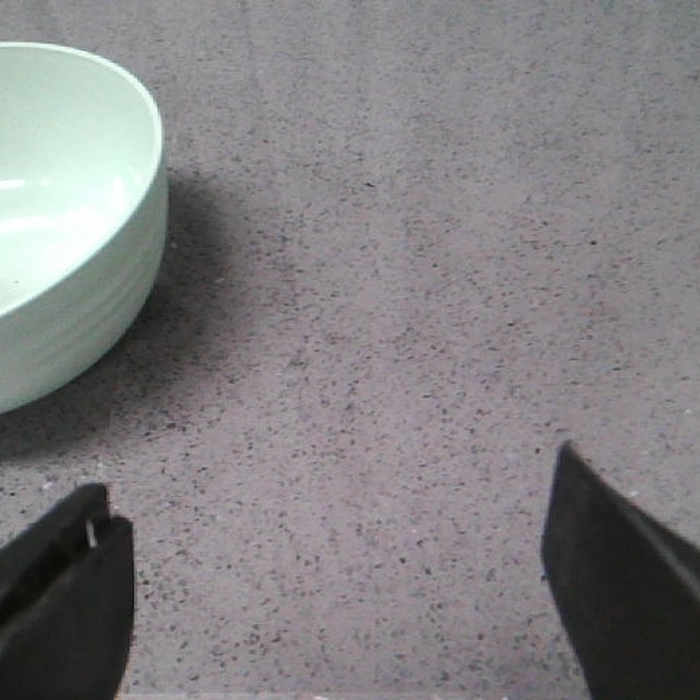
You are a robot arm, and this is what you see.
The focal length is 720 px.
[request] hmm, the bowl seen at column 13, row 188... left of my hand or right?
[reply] Left.
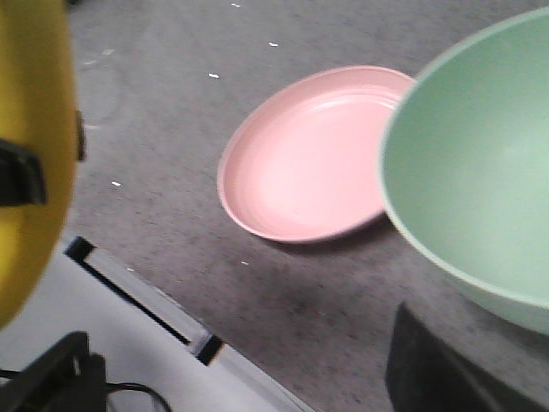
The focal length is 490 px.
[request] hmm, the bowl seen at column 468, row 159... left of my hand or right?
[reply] Right.
